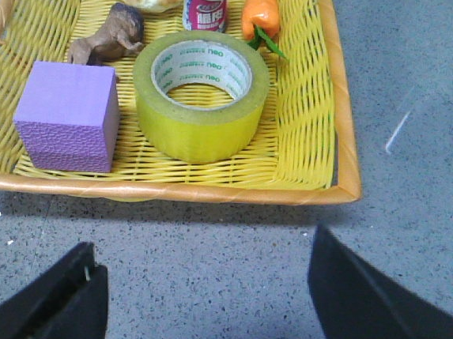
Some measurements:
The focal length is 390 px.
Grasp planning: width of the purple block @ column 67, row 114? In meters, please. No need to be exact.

about 0.08 meters

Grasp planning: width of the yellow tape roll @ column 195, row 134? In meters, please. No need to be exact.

about 0.10 meters

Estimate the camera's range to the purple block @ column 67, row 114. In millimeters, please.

about 271 millimeters

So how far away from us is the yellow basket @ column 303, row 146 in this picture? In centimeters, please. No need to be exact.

about 31 centimeters

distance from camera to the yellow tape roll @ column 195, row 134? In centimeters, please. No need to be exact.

about 29 centimeters

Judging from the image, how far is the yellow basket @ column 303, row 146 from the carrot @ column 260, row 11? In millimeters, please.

about 157 millimeters

